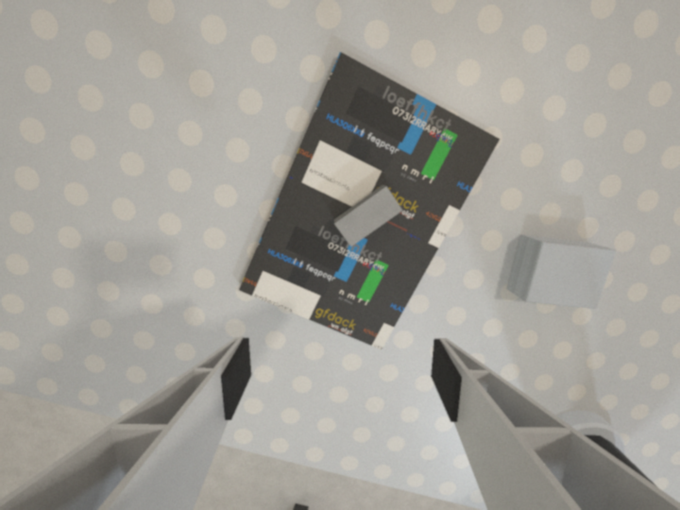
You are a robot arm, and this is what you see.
Input: Tell me the distance from the viewpoint to the point at (59, 188). Tell me briefly.
Output: 273 mm from the camera.
Input: Need to know the nearer one: the point at (676, 331) or the point at (293, 100). Answer in a sentence.
Output: The nearer one is the point at (293, 100).
Input: The point at (345, 100) — depth? Tell me briefly.
Output: Around 253 mm.
Input: Compute the norm of the vector from the book at (342, 170) to the point at (345, 100). Tell me briefly.
Output: Best guess: 52 mm.
